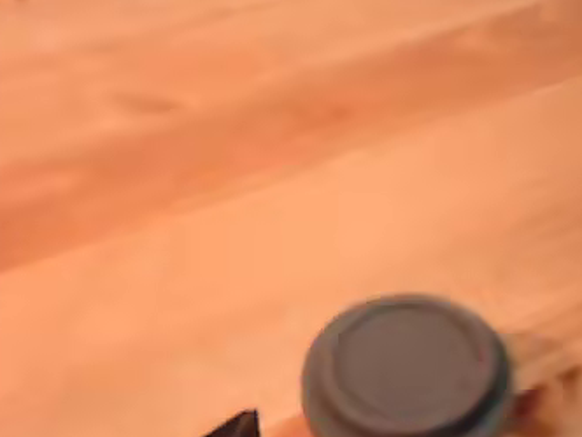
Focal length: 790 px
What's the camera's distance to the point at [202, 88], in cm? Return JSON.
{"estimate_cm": 26.7}
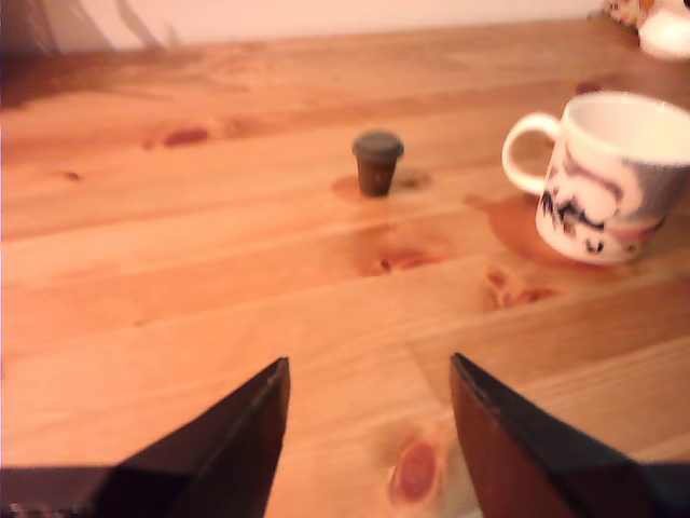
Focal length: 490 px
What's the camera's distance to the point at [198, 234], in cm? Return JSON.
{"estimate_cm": 31.9}
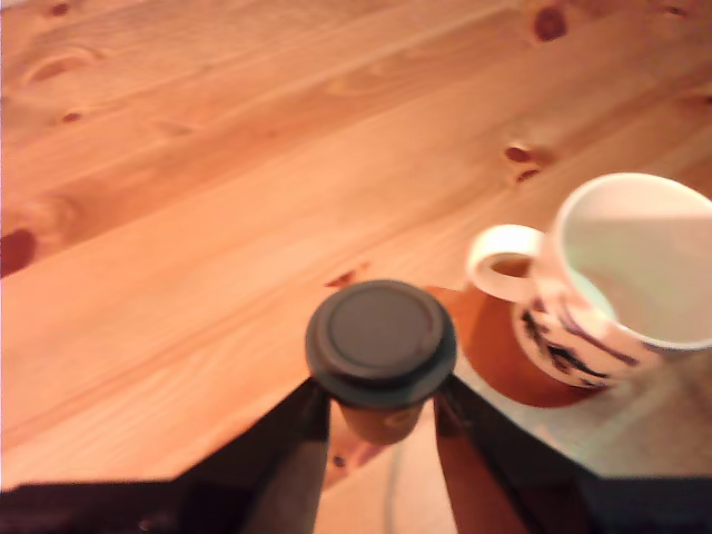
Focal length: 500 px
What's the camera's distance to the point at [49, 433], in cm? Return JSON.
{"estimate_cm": 23.8}
